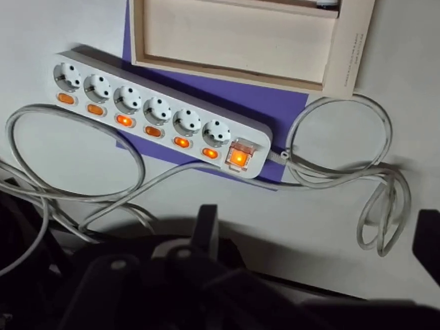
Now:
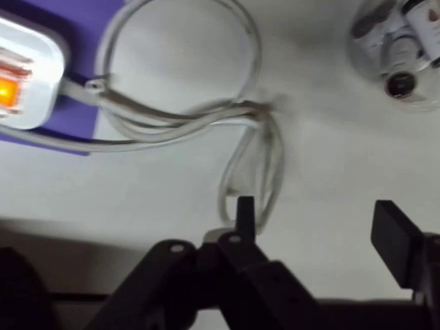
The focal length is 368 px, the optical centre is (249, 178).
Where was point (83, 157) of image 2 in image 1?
[274, 192]
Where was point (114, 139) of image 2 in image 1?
[292, 182]
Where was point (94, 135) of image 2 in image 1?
[281, 180]
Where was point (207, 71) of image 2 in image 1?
[354, 143]
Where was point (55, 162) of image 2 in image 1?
[257, 193]
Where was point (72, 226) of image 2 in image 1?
[262, 231]
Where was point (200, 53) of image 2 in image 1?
[350, 133]
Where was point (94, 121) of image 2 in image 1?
[282, 173]
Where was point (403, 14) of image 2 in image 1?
out of view
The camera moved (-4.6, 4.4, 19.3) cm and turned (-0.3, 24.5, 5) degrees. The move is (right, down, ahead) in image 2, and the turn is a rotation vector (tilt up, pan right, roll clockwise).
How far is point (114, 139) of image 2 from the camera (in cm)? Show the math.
Same point in image 1: (292, 182)
Lens distortion: small
Corrected for the turn = (292, 182) rotated by (0.3, -24.5, -5) degrees = (131, 183)
Disparity in y = 183 - 139 = 44 px
Pixels from centre = 183 - 178 = 5 px
Depth = (focal length · move down - pixels from centre · move ahead) / disparity = (368 · 4.4 - 5 · 19.3) / 44 = (1619.2 - 96.5) / 44 = 1522.7 / 44 = 34.6 cm
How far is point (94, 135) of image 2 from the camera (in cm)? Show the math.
Same point in image 1: (281, 180)
Lens distortion: small
Corrected for the turn = (281, 180) rotated by (0.3, -24.5, -5) degrees = (119, 182)
Disparity in y = 182 - 135 = 47 px
Pixels from centre = 182 - 178 = 4 px
Depth = (focal length · move down - pixels from centre · move ahead) / disparity = (368 · 4.4 - 4 · 19.3) / 47 = (1619.2 - 77.2) / 47 = 1542 / 47 = 32.8 cm
